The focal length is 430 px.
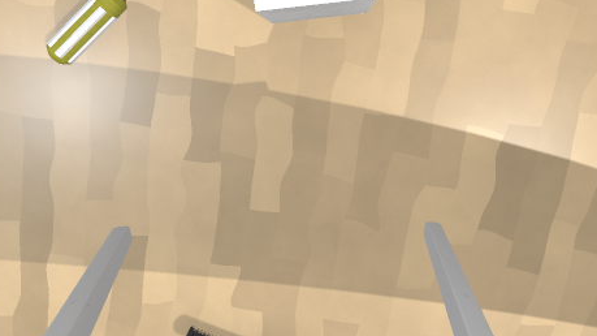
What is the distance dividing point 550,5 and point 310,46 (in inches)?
5.35

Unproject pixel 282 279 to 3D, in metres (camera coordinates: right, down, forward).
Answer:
(-0.010, 0.072, 0.280)

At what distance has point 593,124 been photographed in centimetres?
24.1

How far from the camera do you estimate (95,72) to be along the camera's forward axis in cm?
25.8

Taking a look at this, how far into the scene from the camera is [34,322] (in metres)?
0.301

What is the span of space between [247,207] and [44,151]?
13.1 cm

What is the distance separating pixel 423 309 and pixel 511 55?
0.545ft

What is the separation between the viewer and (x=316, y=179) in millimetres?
262

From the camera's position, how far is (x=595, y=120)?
0.241m

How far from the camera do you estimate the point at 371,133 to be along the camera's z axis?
0.253m

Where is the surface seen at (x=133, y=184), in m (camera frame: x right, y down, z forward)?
(-0.103, 0.010, 0.273)

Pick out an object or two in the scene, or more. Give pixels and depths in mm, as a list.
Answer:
- screwdriver (109,1): 232 mm

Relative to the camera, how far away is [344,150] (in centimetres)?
25.7

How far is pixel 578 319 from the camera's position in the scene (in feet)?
0.887

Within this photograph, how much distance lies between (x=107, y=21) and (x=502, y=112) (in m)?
0.231
